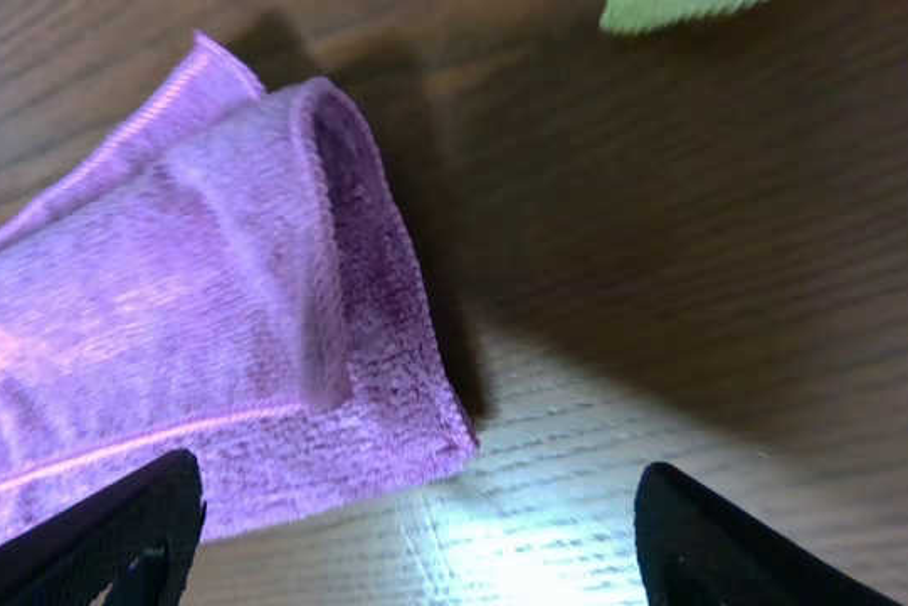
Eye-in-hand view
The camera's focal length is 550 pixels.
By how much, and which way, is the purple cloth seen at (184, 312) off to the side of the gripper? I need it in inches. 2.4 to the left
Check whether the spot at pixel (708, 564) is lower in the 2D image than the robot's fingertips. yes
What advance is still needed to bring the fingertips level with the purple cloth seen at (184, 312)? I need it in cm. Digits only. 5.7
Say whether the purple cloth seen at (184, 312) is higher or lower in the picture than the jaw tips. higher
